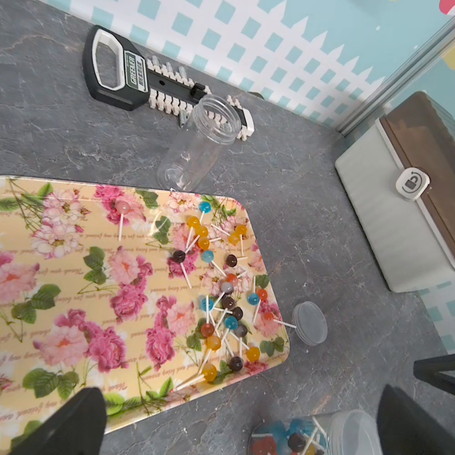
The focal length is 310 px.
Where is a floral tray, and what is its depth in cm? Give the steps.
Location: (86, 312)
Edges: (127, 424), (132, 188)
Size in pixels = sqrt((132 - 127)^2 + (424 - 188)^2) = 236 px
Real size ≈ 21.8 cm
Depth = focal length * real size / size in pixels = 310 * 21.8 / 236 = 28.6 cm
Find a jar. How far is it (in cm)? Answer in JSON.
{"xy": [313, 454], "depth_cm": 24.7}
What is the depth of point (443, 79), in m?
0.72
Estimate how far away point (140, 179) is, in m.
0.38
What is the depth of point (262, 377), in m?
0.35
